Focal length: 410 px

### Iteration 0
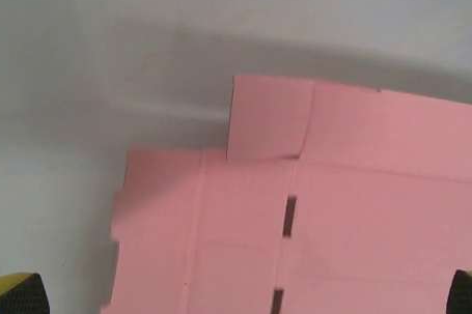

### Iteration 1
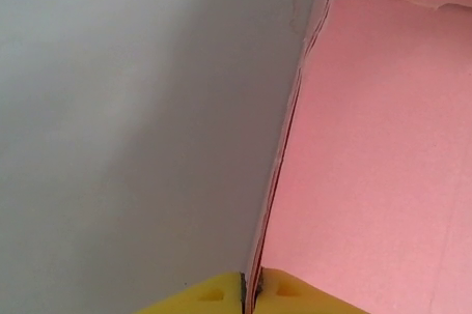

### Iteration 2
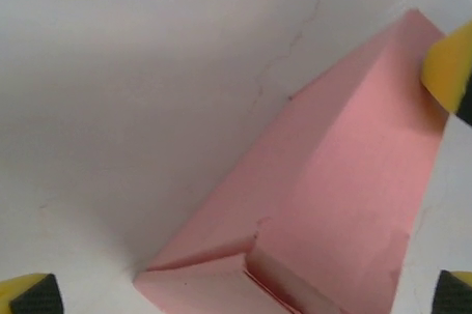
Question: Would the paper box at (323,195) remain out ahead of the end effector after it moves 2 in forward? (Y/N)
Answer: N

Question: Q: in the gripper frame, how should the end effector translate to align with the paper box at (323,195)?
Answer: 0.9 in to the right / 0.2 in up

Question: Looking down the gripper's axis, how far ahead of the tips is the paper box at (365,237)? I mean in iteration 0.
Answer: 3.8 in

